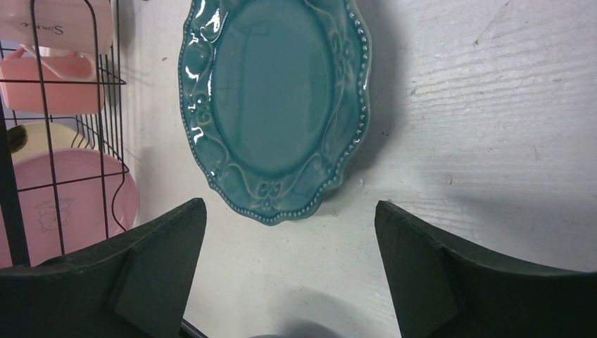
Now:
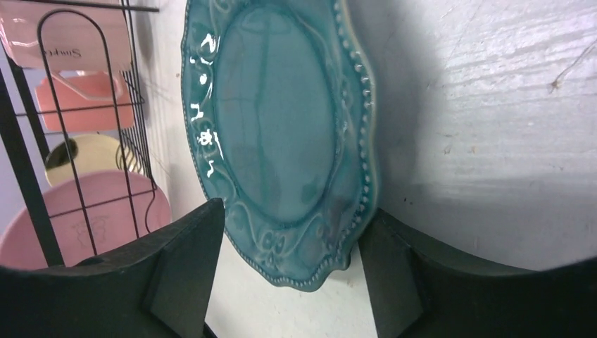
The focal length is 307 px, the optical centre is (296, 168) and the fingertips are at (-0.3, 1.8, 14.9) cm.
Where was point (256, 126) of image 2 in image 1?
[256, 93]
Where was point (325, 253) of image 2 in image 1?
[324, 178]
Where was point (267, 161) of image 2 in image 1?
[264, 121]
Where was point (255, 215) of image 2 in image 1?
[249, 172]
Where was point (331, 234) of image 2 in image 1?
[330, 161]
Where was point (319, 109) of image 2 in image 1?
[321, 71]
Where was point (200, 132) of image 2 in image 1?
[195, 104]
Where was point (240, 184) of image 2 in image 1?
[234, 148]
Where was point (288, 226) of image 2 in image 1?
[283, 174]
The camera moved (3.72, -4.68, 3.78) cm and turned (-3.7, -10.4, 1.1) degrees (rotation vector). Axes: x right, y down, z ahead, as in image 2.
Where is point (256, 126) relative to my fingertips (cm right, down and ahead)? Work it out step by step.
Same point in image 1: (256, 93)
Lens distortion: small
Corrected for the turn = (256, 93) rotated by (3.7, 10.4, -1.1) degrees = (310, 72)
Shift in x = 310 - 256 = 54 px
Pixels from centre = 310 - 296 = 14 px
Depth = (focal length * move right - pixels from centre * move ahead) / shift = (307 * 3.72 - 14 * 3.78) / 54 = (1142.04 - 52.92) / 54 = 1089.12 / 54 = 20.2 cm
Right of the camera = (x - centre x) * depth / focal length = (256 - 296) * 20.2 / 307 = -2.6 cm
Down from the camera = (y - centre y) * depth / focal length = (126 - 168) * 20.2 / 307 = -2.8 cm
From the fingertips = (right, down, depth) - fingertips = (-2.6, -2.8, 20.2) - (-0.3, 1.8, 14.9) = (-2.3, -4.6, 5.3) cm
Would the fingertips close on that exact spot? no
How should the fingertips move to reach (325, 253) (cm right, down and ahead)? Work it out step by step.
Same point in image 1: (324, 178)
Lens distortion: small
Corrected for the turn = (324, 178) rotated by (3.7, 10.4, -1.1) degrees = (382, 157)
Shift in y = 157 - 253 = -96 px
Pixels from centre = 157 - 168 = -11 px
Depth = (focal length * move down - pixels from centre * move ahead) / shift = (307 * (-4.68) - (-11) * 3.78) / (-96) = (-1436.76 - (-41.58)) / (-96) = -1395.18 / (-96) = 14.5 cm
Right of the camera = (x - centre x) * depth / focal length = (325 - 296) * 14.5 / 307 = 1.4 cm
Down from the camera = (y - centre y) * depth / focal length = (253 - 168) * 14.5 / 307 = 4.0 cm
From the fingertips = (right, down, depth) - fingertips = (1.4, 4.0, 14.5) - (-0.3, 1.8, 14.9) = (1.7, 2.2, -0.4) cm
Would the fingertips close on that exact spot? maybe
